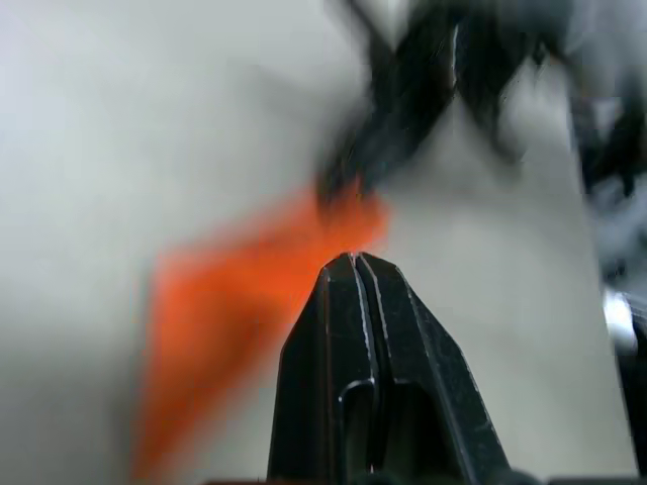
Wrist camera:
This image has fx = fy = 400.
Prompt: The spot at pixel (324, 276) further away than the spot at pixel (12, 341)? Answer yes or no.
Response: No.

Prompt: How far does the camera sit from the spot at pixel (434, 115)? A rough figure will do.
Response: I'd say 17 centimetres.

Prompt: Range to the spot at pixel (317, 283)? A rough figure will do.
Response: 8 centimetres, roughly.

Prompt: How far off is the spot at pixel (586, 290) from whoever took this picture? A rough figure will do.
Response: 18 centimetres from the camera.

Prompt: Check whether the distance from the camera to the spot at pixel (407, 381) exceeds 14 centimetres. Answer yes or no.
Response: No.

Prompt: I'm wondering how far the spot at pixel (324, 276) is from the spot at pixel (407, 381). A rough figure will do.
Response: Around 3 centimetres.

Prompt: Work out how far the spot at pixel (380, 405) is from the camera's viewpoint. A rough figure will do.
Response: I'd say 6 centimetres.

